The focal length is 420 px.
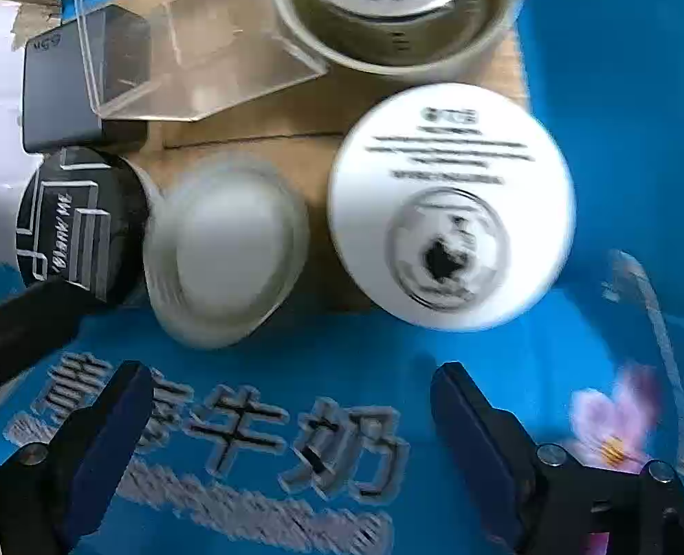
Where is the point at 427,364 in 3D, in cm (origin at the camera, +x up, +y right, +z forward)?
(-2.6, 2.6, 12.3)

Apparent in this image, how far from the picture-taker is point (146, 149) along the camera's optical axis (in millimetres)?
142

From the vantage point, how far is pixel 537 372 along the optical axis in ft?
0.363

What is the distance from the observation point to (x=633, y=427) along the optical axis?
87mm

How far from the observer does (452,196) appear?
0.282ft

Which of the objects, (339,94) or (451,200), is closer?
(451,200)

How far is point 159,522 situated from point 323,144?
122 mm

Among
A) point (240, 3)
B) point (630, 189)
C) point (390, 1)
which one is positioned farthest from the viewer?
point (240, 3)

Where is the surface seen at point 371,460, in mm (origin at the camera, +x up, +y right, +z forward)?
(-48, 9, 103)

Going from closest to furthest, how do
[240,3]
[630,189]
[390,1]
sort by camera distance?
[390,1]
[630,189]
[240,3]

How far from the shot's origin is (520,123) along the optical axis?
7.9 centimetres

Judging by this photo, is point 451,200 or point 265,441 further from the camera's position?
point 265,441

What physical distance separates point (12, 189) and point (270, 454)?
17.5cm

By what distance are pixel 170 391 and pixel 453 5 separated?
13.2cm

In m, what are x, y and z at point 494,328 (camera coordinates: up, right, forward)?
(-0.016, 0.048, 0.126)

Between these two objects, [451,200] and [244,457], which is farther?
[244,457]

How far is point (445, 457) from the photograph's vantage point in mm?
101

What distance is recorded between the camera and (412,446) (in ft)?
0.342

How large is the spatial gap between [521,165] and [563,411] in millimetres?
66

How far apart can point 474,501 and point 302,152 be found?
0.367ft

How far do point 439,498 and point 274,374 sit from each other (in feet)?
0.206

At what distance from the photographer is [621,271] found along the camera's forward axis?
10.1cm

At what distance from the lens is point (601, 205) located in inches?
4.17
